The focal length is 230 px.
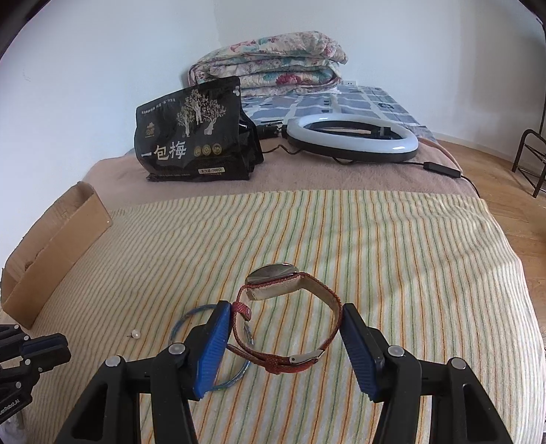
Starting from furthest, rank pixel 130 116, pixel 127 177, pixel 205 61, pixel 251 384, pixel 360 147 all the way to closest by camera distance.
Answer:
pixel 205 61 > pixel 130 116 > pixel 127 177 > pixel 360 147 > pixel 251 384

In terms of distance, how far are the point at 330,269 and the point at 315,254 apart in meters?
0.022

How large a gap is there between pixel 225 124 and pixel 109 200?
0.294 metres

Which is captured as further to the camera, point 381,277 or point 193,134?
point 193,134

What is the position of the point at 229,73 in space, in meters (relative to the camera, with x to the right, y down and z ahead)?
(-0.214, -0.721, 0.919)

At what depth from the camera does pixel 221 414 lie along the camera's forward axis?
10.9 cm

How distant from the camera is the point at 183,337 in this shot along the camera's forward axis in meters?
0.156

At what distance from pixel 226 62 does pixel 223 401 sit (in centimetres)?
117.9

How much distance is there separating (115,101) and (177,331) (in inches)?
34.76

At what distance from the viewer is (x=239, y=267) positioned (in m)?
0.202

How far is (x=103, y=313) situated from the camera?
0.586 ft

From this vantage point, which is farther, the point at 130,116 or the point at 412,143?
the point at 130,116

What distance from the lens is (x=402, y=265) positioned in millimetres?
176

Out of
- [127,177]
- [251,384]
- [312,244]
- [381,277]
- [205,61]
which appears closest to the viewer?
[251,384]

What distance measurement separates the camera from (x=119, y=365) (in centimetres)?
5.6

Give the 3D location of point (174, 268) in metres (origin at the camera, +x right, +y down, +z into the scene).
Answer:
(-0.101, 0.045, 0.213)

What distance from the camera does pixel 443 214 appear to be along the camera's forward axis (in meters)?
0.217

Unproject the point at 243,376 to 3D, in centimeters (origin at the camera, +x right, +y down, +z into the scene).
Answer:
(-2.1, 10.5, 13.0)

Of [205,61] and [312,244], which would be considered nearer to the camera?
[312,244]

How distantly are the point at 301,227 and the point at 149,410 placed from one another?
0.220 metres

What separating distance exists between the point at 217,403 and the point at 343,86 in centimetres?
143.6

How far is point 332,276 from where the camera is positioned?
7.14 inches

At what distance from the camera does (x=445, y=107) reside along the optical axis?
3.520ft
